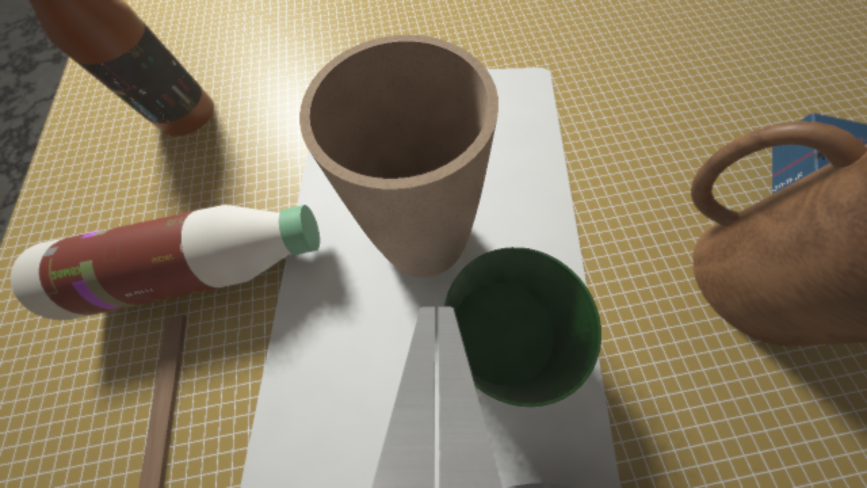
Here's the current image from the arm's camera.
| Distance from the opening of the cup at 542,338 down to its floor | 0.051 m |
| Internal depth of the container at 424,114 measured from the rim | 0.113 m |
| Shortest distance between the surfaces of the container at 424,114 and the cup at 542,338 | 0.013 m |
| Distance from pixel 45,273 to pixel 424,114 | 0.221 m |
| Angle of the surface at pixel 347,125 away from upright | 0° |
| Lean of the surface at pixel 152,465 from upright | 90° |
